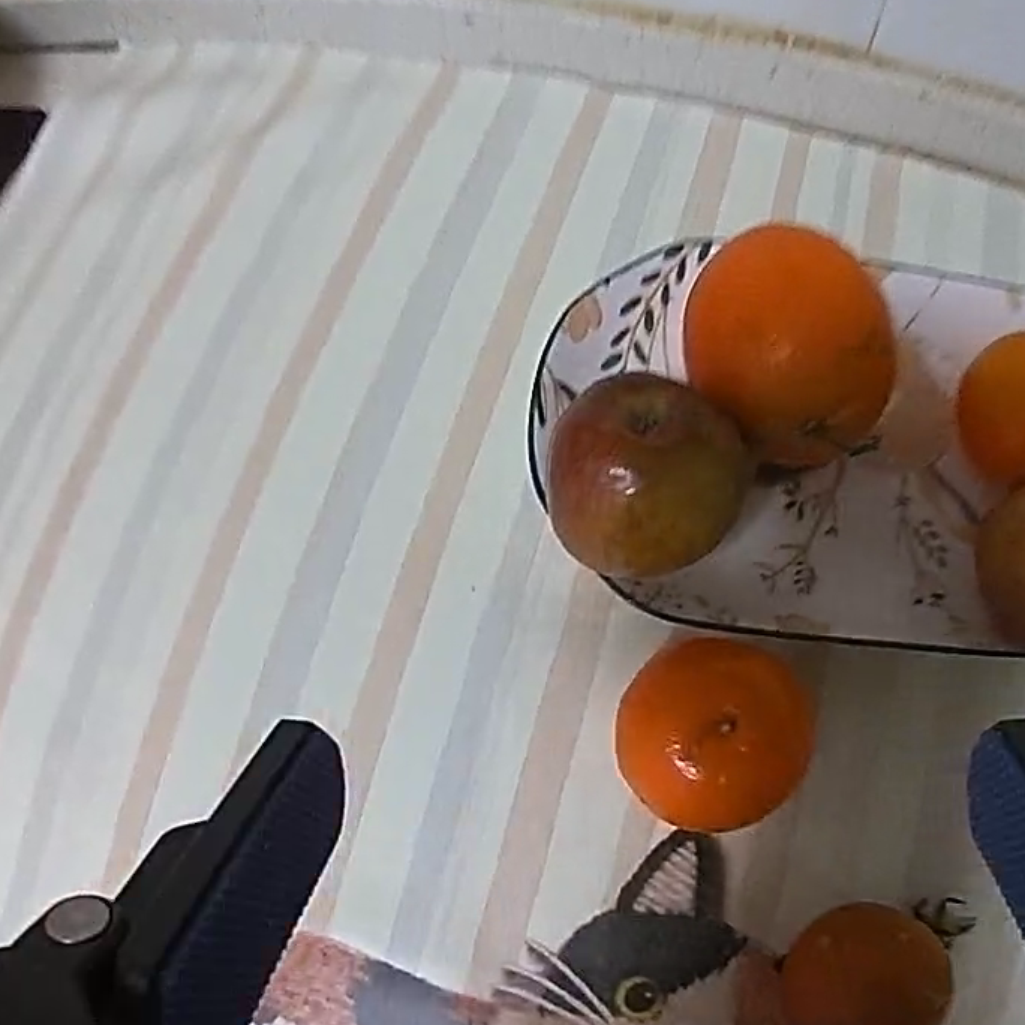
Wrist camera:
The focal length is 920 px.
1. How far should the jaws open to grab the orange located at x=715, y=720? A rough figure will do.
roughly 6 centimetres
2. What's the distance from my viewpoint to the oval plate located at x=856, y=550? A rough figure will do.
I'd estimate 34 centimetres.
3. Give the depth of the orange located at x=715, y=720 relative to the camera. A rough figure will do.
It's about 27 centimetres away.
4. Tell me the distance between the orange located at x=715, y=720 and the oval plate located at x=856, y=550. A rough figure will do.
I'd say 10 centimetres.
